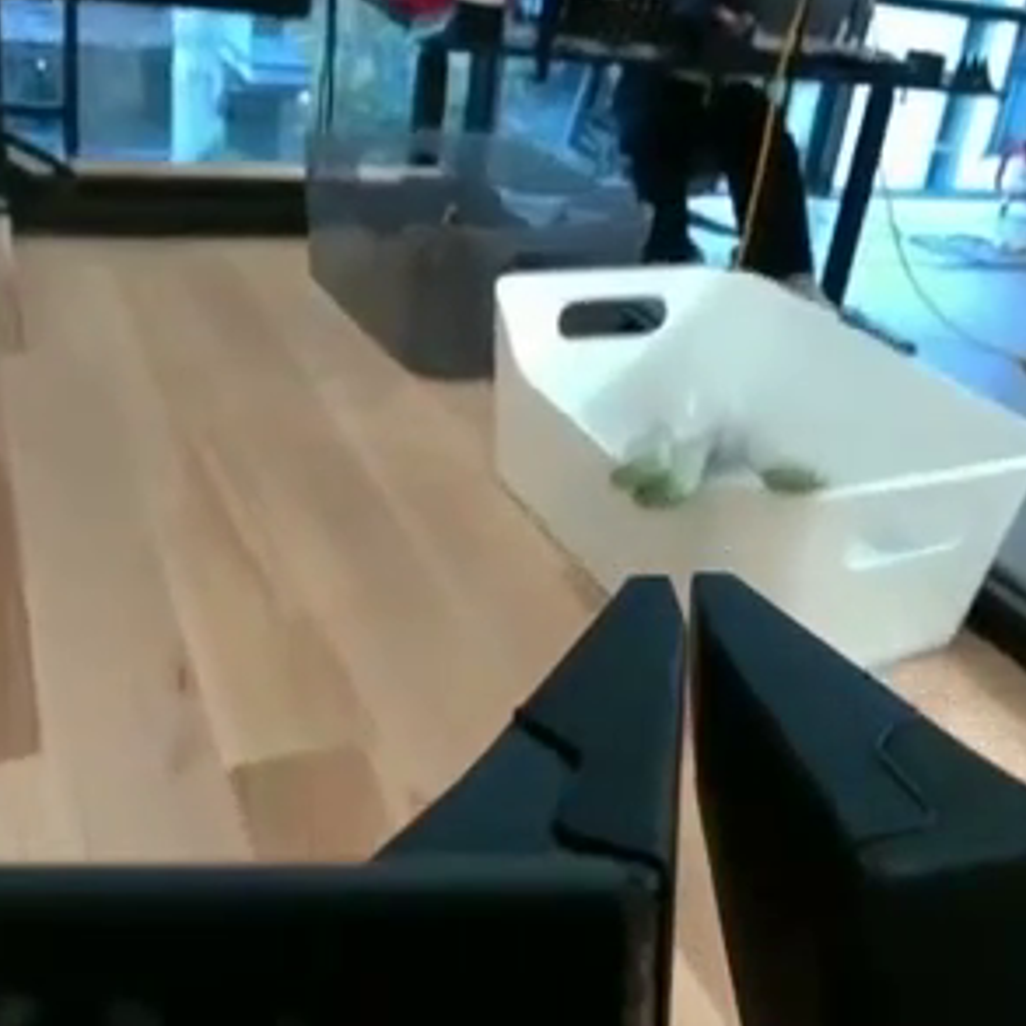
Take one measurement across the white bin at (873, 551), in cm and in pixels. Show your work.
Actual size ≈ 19.7 cm
Opposite edges: (499, 376), (1008, 532)
Apparent size = √((1008 - 499)² + (532 - 376)²) = 532 px
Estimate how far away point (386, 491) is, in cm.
46.2
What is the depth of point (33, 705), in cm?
32.1
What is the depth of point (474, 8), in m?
2.409
